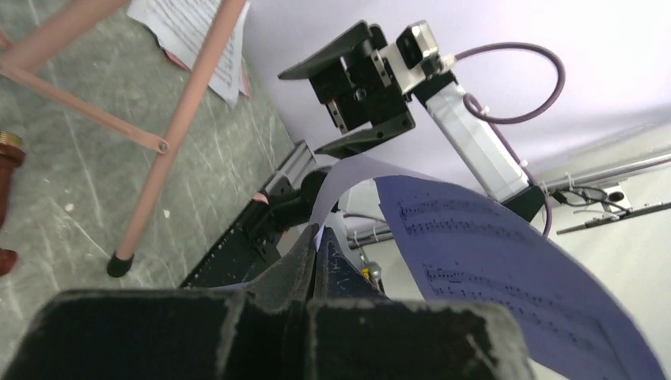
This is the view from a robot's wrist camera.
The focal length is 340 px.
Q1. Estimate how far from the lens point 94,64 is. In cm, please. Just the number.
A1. 37.5

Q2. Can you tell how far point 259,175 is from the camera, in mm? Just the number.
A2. 622

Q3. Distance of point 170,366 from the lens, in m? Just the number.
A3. 0.030

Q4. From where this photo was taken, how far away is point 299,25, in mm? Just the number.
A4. 736

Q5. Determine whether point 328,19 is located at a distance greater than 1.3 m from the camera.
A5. nope

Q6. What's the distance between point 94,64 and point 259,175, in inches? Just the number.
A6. 11.8

